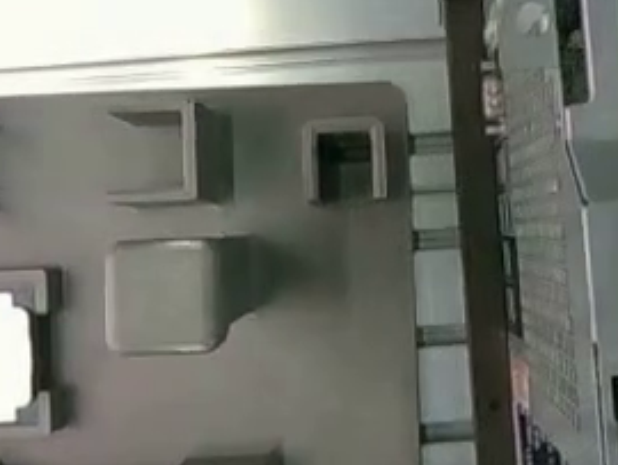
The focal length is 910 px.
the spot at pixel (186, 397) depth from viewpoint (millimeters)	377
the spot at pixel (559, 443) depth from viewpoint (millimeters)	261
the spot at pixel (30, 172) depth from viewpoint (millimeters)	381
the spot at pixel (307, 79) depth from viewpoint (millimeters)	377
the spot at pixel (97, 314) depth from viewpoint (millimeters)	379
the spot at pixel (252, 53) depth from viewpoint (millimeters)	379
